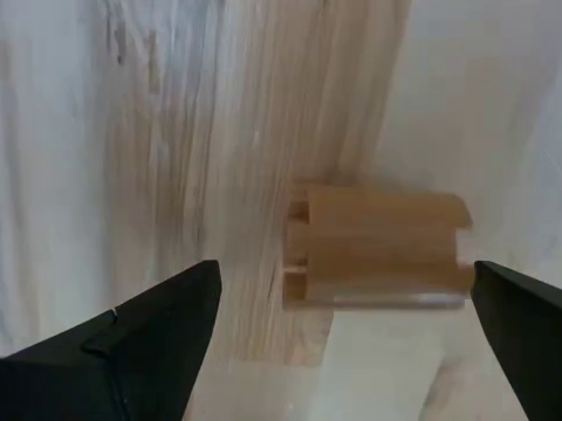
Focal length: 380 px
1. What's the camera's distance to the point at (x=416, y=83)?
The point at (x=416, y=83) sits about 98 mm away.
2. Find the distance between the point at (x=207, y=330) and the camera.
It's roughly 99 mm from the lens.
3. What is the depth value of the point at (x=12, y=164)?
Its depth is about 108 mm.
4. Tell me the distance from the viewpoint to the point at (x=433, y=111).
About 101 mm.
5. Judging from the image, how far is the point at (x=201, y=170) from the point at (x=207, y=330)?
I'd say 43 mm.
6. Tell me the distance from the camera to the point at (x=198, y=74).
Maybe 98 mm.
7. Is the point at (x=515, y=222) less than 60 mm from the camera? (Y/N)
N
